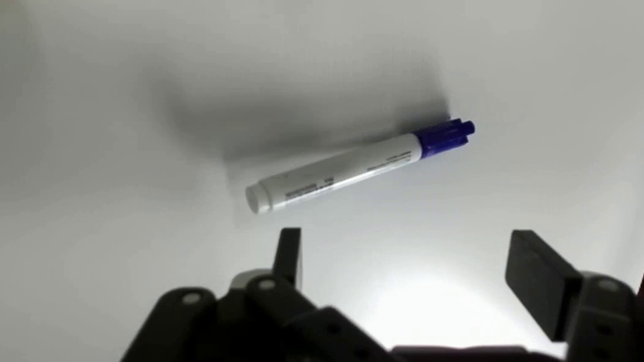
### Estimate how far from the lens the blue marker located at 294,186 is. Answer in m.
It's roughly 0.204 m from the lens.

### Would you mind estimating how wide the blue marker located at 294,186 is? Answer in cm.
roughly 1.5 cm

